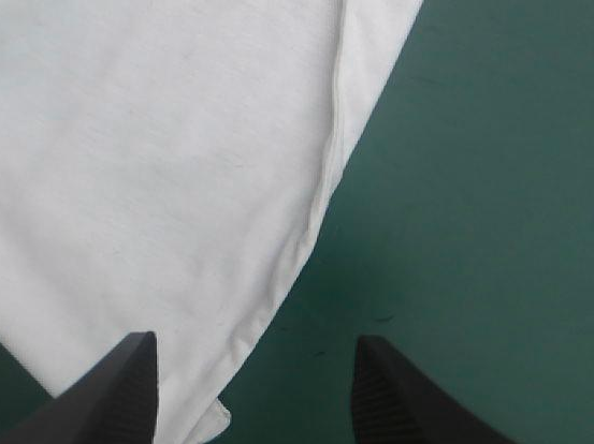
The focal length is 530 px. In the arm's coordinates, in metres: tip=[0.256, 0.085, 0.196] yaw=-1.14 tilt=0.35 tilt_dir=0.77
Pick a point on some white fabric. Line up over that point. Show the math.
White fabric: at (125, 163)
Where the gripper would land: (282, 296)
Gap right in the image ≈ -0.073 m
Gap up in the image ≈ 0.058 m
Image right, in the arm's axes = (cos(yaw), sin(yaw)) = (cos(-1.14), sin(-1.14)) = (0.418, -0.909)
Image up, in the arm's axes = (-sin(yaw), cos(yaw)) = (0.909, 0.418)
Move = gap right · image right + gap up · image up = -0.073 · (0.418, -0.909) + 0.058 · (0.909, 0.418) = (0.022, 0.091) m
New position = tip + move = (0.256, 0.085) + (0.022, 0.091) = (0.278, 0.176) m
Length of the move = √(0.022² + 0.091²) = 0.094 m
Lined up to begin with (within 0.02 m)? 0.094 ≥ 0.02, so no
